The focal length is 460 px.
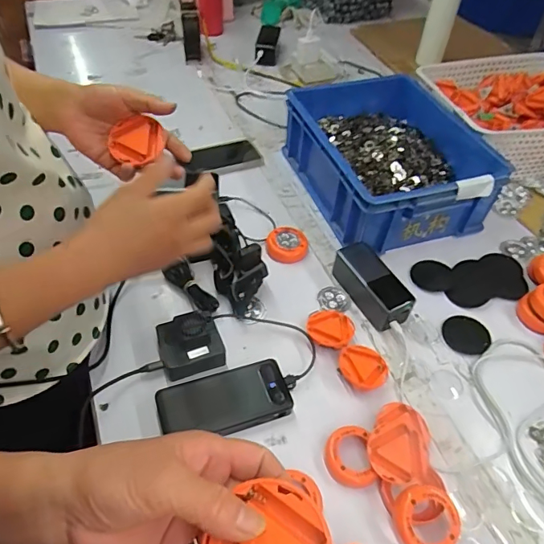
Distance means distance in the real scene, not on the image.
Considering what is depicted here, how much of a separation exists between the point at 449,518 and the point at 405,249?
0.428 m

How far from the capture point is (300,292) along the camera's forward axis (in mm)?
702

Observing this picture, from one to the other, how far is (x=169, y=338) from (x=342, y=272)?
28.8 centimetres

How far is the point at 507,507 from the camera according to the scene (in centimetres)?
50.8

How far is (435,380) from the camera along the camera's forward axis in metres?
0.613

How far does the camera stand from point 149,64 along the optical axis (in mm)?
1181

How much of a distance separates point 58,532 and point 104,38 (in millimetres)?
1306

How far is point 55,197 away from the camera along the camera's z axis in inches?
18.93

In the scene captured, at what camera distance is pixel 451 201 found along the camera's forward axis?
0.717m

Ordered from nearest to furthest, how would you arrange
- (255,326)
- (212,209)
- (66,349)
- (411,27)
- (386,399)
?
(212,209) → (66,349) → (386,399) → (255,326) → (411,27)

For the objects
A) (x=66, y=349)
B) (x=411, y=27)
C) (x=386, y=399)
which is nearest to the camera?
(x=66, y=349)

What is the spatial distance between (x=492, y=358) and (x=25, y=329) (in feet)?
1.881

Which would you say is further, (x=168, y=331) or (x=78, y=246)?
(x=168, y=331)

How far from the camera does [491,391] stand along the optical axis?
60.6 cm

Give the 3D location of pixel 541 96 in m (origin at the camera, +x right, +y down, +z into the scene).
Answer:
(0.551, -0.357, 0.973)

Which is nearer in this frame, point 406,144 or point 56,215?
point 56,215

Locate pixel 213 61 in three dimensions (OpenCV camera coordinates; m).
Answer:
(-0.155, -0.553, 1.234)

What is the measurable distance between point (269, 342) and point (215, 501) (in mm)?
400

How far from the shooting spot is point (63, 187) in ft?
1.606

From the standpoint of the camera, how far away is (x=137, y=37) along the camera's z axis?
1294 mm

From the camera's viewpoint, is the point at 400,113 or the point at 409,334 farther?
the point at 400,113

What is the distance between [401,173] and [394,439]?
0.464m

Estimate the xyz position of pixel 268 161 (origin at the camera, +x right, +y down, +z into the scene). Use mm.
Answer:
(-7, -217, 925)
